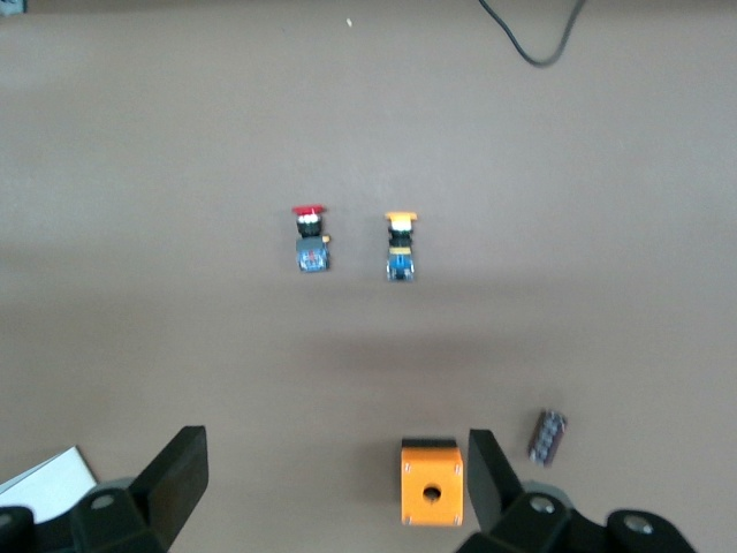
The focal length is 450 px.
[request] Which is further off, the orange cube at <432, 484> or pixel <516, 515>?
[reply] the orange cube at <432, 484>
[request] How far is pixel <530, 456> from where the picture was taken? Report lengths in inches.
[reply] about 22.6 inches
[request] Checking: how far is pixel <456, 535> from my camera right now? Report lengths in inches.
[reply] about 23.6 inches
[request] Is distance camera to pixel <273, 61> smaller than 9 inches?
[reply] no
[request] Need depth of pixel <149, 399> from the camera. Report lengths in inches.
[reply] about 23.7 inches
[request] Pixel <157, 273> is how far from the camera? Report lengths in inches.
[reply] about 22.8 inches
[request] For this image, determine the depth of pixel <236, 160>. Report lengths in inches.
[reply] about 21.8 inches
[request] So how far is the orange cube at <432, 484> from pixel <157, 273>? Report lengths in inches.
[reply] about 17.1 inches
